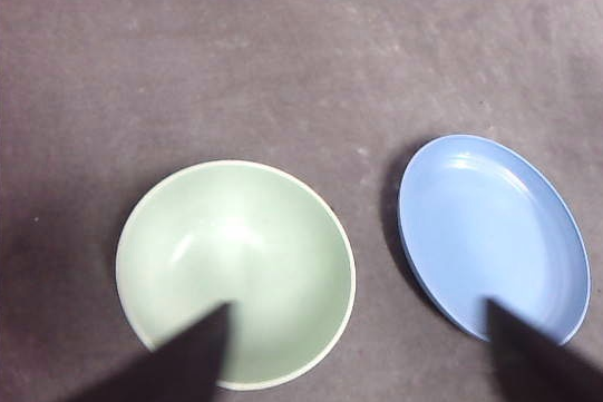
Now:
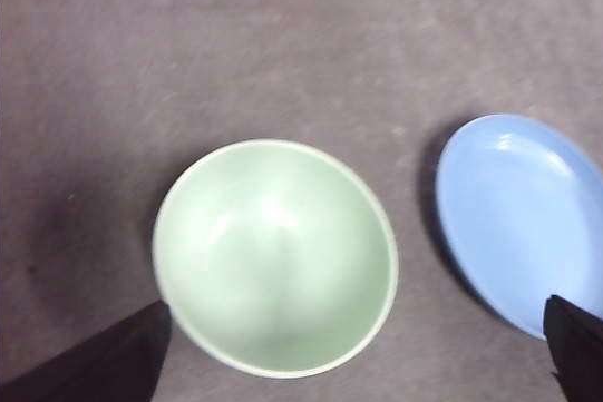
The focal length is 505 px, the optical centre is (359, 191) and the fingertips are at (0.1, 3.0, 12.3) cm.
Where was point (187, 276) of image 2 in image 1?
[150, 295]
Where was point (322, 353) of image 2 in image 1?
[283, 365]
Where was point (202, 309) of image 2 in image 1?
[165, 326]
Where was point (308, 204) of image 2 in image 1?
[272, 222]
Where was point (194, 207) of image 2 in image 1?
[157, 227]
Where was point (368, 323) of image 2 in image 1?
[328, 336]
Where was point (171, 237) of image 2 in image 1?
[134, 257]
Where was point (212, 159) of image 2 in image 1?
[175, 180]
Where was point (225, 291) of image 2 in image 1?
[189, 309]
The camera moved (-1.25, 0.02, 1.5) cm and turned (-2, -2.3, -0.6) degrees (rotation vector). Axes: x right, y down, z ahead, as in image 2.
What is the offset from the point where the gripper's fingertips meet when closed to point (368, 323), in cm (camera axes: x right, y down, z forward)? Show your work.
Match in image 1: (328, 336)
Lens distortion: small
Without the rotation = (328, 336) rotated by (2, 2.3, 0.6) degrees = (347, 317)
Shift in x = 347 − 368 = -21 px
Pixels from centre = 347 − 359 = -12 px
Depth = (focal length × move right − pixels from centre × move ahead) ÷ shift = (505 × (-1.25) − (-12) × 1.5) ÷ (-21) = (-631.25 − (-18)) ÷ (-21) = -613.25 ÷ (-21) = 29.2 cm
Right of the camera = (x − centre x) × depth ÷ focal length = (368 − 359) × 29.2 ÷ 505 = 0.5 cm
Down from the camera = (y − centre y) × depth ÷ focal length = (323 − 191) × 29.2 ÷ 505 = 7.6 cm
Offset = (right, down, depth) − fingertips = (0.5, 7.6, 29.2) − (0.1, 3.0, 12.3) = (0.4, 4.6, 16.9) cm
Between the fingers? no
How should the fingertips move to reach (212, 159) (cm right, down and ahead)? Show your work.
Match in image 1: (175, 180)
Lens distortion: small
Without the rotation = (175, 180) rotated by (2, 2.3, 0.6) degrees = (198, 161)
Shift in x = 198 − 212 = -14 px
Pixels from centre = 198 − 359 = -161 px
Depth = (focal length × move right − pixels from centre × move ahead) ÷ shift = (505 × (-1.25) − (-161) × 1.5) ÷ (-14) = (-631.25 − (-241.5)) ÷ (-14) = -389.75 ÷ (-14) = 27.8 cm
Right of the camera = (x − centre x) × depth ÷ focal length = (212 − 359) × 27.8 ÷ 505 = -8.1 cm
Down from the camera = (y − centre y) × depth ÷ focal length = (159 − 191) × 27.8 ÷ 505 = -1.8 cm
Offset = (right, down, depth) − fingertips = (-8.1, -1.8, 27.8) − (0.1, 3.0, 12.3) = (-8.2, -4.8, 15.5) cm
Between the fingers? no
